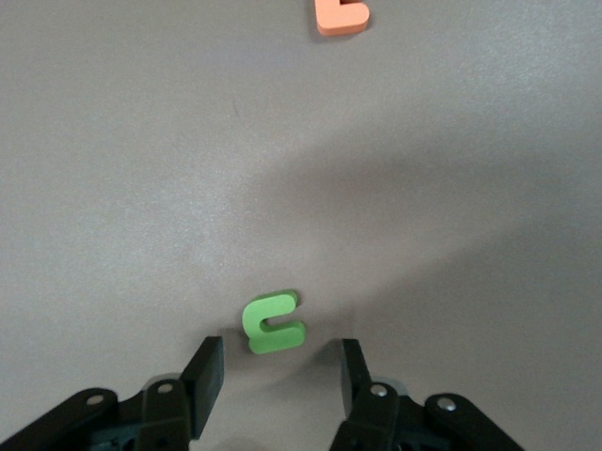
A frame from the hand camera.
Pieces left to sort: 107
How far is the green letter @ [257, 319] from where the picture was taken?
15.3 centimeters
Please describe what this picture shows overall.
Two black gripper jaws reach in from the bottom of the picture over a plain grey surface. A green letter-shaped piece lies just ahead of the gap between them, and part of an orange piece shows at the top edge. Soft shadows fall across the surface.
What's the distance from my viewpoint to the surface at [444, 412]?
10.3 centimeters
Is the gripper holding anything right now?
No, the gripper's jaws are open and nothing is held between them.
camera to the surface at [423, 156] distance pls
14.9 centimeters
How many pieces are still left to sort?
There are 107 pieces left to sort.
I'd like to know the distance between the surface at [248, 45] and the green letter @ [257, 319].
11.4 centimeters
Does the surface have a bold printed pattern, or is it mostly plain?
It is mostly plain, with a smooth grey look and only soft shadows and reflections.
